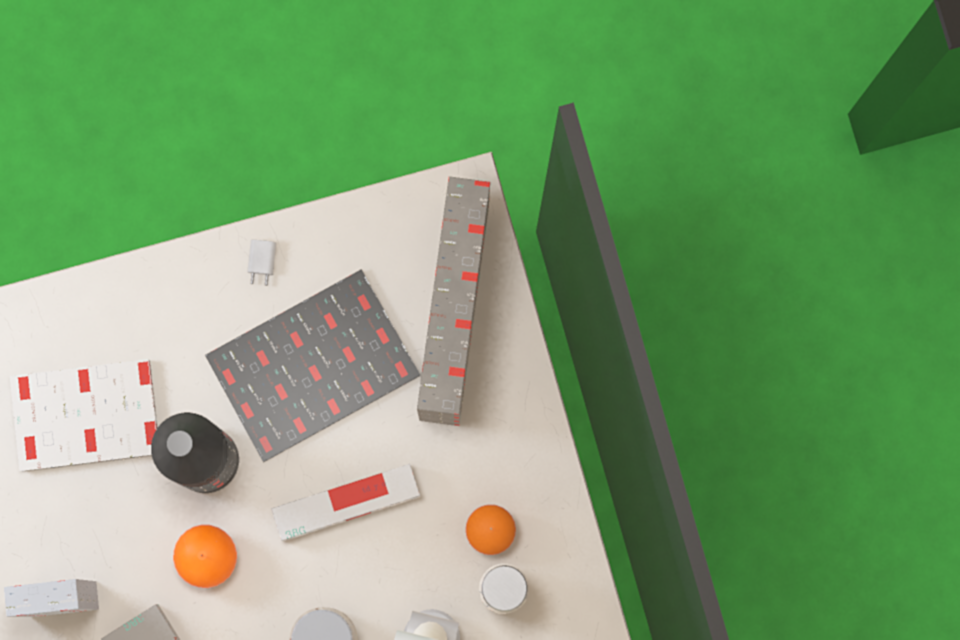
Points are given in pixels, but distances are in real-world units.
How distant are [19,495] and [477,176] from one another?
0.735 metres

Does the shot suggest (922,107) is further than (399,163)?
No

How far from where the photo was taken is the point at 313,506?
3293 mm

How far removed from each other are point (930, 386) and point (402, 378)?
4.191 ft

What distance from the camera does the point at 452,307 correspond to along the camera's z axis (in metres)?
3.169

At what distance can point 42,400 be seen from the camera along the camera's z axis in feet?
10.907

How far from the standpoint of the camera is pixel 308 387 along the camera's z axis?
333.8cm

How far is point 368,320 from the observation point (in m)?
3.349

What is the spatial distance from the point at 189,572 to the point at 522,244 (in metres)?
1.231

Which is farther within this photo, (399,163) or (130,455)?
(399,163)

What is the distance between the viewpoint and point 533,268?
4302mm

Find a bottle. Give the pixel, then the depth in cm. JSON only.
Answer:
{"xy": [194, 453], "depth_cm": 305.5}

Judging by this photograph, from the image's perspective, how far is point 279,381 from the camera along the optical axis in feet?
10.954

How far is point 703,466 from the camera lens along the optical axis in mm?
4264

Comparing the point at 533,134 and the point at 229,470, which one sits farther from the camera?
the point at 533,134

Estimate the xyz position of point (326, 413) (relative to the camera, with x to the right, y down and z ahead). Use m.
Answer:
(-0.202, 0.123, 3.334)

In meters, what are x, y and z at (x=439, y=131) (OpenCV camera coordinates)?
(-0.069, -0.321, 4.329)

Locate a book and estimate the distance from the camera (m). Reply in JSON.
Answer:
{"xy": [84, 415], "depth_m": 3.322}

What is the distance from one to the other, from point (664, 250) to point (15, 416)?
137.0cm
